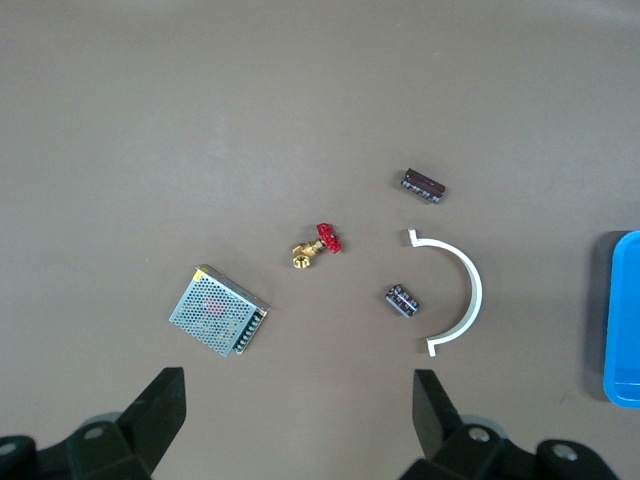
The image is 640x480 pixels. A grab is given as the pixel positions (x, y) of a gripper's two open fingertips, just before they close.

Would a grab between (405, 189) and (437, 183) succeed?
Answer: No

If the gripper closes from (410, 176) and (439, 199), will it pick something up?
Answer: No

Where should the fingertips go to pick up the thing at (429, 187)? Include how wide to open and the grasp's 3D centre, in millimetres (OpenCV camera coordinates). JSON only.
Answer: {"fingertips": [[413, 200], [429, 171]], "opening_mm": 48, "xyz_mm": [149, -88, 588]}

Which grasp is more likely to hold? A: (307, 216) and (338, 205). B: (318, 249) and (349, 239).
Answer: B

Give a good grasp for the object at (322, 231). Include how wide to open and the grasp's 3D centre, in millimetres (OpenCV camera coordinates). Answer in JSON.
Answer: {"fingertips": [[319, 243], [340, 229]], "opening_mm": 38, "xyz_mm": [10, -12, 600]}

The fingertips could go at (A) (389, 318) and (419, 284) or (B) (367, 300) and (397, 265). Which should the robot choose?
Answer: A

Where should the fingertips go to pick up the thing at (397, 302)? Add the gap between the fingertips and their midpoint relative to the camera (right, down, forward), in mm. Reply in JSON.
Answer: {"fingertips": [[390, 310], [412, 287]], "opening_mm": 50, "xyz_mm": [123, 86, 607]}

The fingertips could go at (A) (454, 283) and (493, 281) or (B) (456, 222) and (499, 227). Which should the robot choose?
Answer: A

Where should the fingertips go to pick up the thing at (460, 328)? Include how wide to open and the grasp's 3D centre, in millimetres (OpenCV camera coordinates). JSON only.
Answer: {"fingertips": [[464, 284], [484, 281]], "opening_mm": 31, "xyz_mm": [232, 60, 595]}

